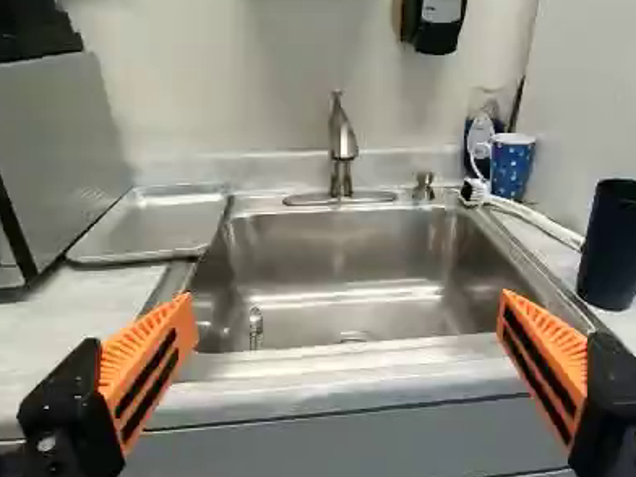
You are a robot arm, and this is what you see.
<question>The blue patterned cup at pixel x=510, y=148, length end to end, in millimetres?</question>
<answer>Approximately 139 mm.</answer>
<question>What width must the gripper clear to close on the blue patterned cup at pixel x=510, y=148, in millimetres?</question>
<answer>Approximately 80 mm.</answer>
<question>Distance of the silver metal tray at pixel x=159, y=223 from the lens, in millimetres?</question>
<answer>Approximately 791 mm.</answer>
